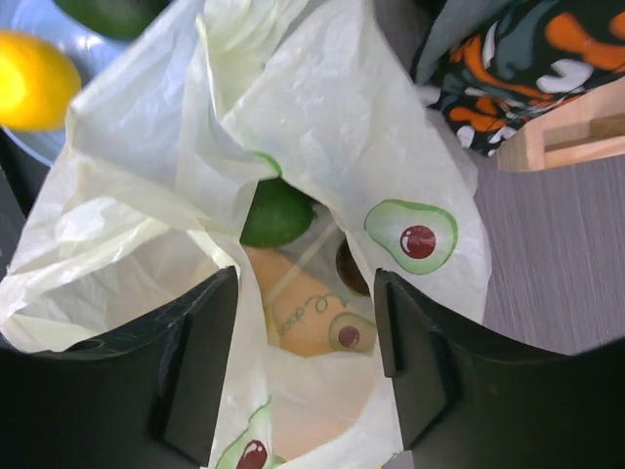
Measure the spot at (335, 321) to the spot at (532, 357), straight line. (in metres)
0.342 m
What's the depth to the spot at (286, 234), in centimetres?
33.3 cm
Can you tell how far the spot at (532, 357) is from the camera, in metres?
0.068 m
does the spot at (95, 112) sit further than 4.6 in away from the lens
yes
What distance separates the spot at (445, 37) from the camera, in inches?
9.0 in
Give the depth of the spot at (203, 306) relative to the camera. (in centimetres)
10.6 cm
